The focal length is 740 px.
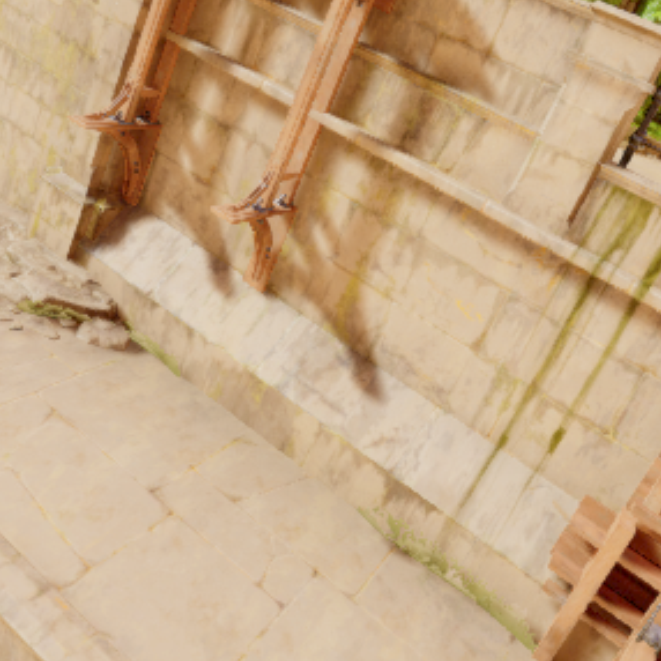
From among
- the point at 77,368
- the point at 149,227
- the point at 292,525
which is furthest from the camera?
the point at 149,227

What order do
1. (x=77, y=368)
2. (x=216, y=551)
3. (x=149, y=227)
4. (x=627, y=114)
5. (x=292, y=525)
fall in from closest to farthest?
(x=627, y=114) < (x=216, y=551) < (x=292, y=525) < (x=77, y=368) < (x=149, y=227)

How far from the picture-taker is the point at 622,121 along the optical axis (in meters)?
5.20

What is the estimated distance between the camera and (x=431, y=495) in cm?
642

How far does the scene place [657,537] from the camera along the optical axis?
19.1 ft

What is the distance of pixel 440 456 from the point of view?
256 inches

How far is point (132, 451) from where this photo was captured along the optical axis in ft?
20.8

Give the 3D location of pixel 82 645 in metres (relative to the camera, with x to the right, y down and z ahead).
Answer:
(-1.44, 1.78, 4.82)

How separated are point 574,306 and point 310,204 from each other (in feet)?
8.18

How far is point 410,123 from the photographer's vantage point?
6.05m

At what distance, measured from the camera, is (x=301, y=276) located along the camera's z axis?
6964mm

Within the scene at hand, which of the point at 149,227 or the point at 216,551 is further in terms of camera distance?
the point at 149,227

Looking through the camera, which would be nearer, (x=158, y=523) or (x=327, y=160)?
(x=158, y=523)

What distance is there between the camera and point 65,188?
752cm

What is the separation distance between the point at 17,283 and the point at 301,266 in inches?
111

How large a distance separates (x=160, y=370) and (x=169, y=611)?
2.59 m

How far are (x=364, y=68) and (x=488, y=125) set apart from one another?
123 centimetres

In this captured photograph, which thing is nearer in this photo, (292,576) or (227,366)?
(292,576)

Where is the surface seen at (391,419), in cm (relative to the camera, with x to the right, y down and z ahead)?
(55, 71, 665)

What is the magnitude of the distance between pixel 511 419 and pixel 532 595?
1.32m

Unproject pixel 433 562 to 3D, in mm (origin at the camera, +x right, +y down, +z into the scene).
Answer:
(873, 1842, 6513)

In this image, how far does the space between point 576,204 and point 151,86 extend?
422 cm

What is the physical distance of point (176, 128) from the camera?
285 inches
